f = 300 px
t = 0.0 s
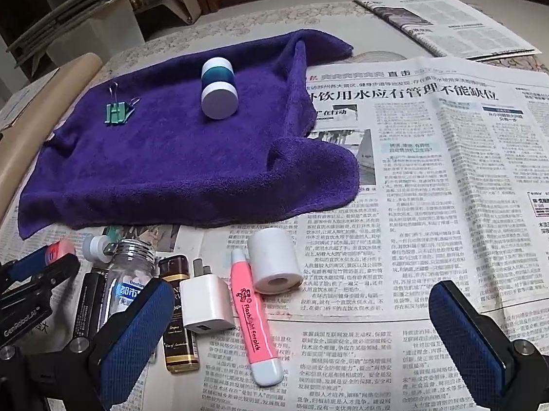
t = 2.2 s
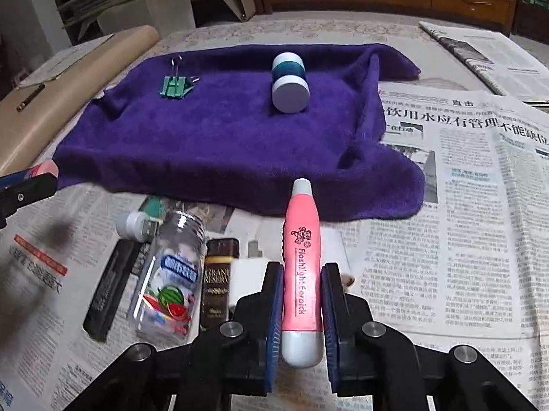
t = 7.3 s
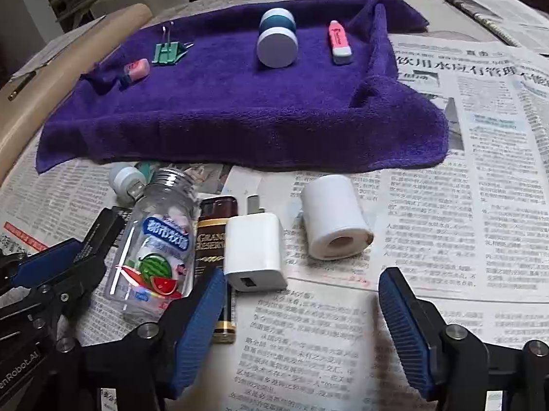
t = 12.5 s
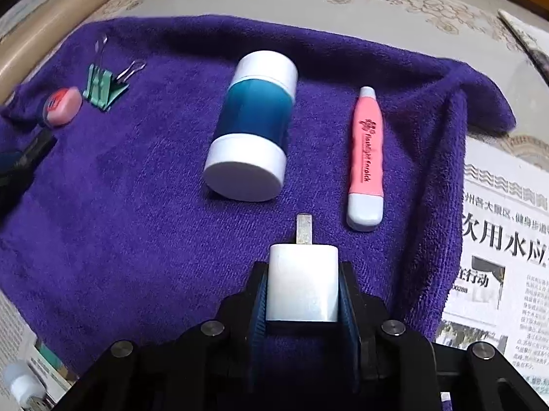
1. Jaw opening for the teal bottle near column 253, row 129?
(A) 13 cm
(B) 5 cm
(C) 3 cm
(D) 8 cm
C
